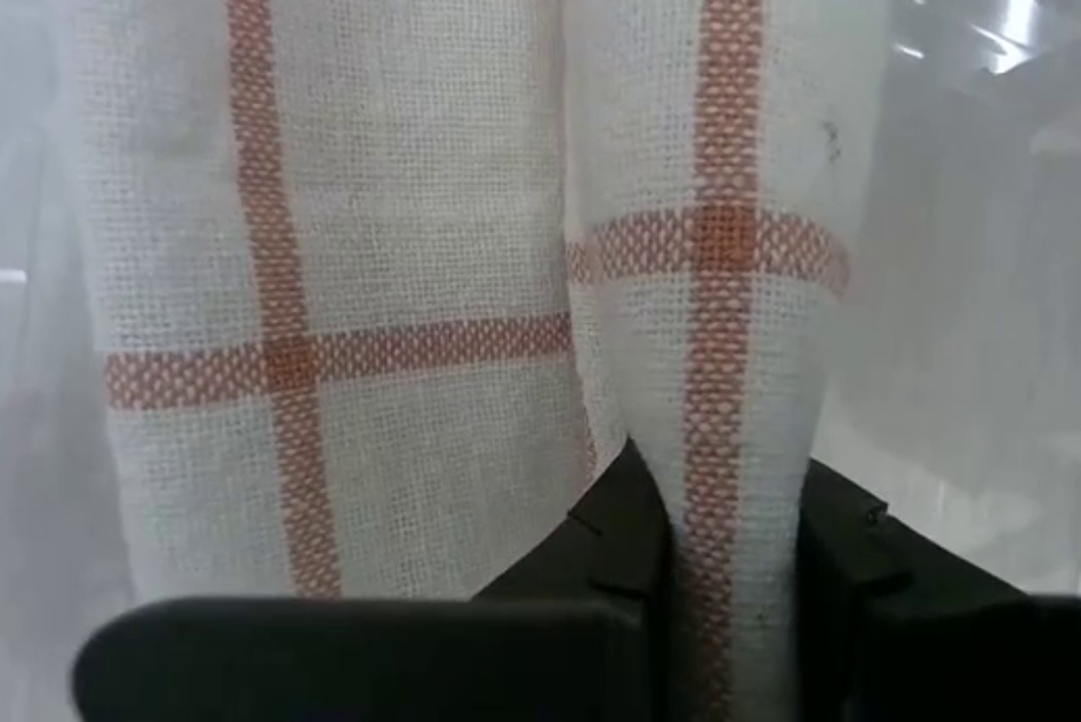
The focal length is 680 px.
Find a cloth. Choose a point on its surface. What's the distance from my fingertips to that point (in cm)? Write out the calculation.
Where the fingertips would meet: pixel (706, 473), depth ~ 11.0 cm
Cloth: pixel (468, 194), depth ~ 10.9 cm
Ahead = object depth - fingertip depth = 10.9 - 11.0 = -0.1 cm
Right of the fingertips ~ -3.9 cm
Down from the fingertips ~ -4.5 cm
Straight-line distance = sqrt(ahead**2 + right**2 + down**2) = sqrt((-0.1)**2 + (-3.9)**2 + (-4.5)**2) = 6.0 cm
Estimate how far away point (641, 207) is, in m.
0.082
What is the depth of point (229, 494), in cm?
9.6
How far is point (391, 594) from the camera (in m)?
0.110
